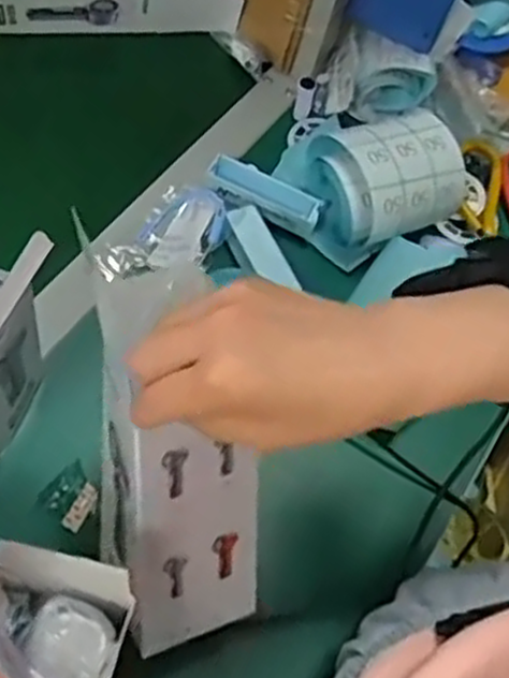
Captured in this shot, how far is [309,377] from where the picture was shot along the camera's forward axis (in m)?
0.322

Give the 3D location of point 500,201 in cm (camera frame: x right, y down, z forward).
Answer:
(21.5, -12.4, 73.2)

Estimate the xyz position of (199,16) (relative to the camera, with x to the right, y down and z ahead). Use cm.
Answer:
(-5.2, -31.1, 74.7)

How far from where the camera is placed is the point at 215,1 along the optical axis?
0.732m

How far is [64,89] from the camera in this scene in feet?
2.605

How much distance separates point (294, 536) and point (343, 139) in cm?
30.9

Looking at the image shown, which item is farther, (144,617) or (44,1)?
(44,1)

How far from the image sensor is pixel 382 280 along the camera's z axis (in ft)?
2.162

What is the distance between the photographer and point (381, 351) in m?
0.337

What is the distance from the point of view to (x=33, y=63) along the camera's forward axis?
0.775m

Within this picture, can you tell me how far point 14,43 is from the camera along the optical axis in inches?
29.92

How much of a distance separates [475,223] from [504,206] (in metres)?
0.040

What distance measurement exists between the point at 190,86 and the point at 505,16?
31.4 centimetres

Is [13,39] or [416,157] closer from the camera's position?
[416,157]

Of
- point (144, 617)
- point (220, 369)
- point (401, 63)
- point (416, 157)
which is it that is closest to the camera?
point (220, 369)

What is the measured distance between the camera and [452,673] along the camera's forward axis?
359mm

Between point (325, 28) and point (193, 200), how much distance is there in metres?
0.206

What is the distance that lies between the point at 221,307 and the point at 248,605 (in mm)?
230

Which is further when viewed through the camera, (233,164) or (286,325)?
(233,164)

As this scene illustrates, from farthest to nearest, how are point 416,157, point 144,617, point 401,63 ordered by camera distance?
point 401,63, point 416,157, point 144,617

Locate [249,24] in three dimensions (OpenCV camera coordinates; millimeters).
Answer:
(-3, -306, 757)

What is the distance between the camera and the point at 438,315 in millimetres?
353

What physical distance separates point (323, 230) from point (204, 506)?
0.325 m
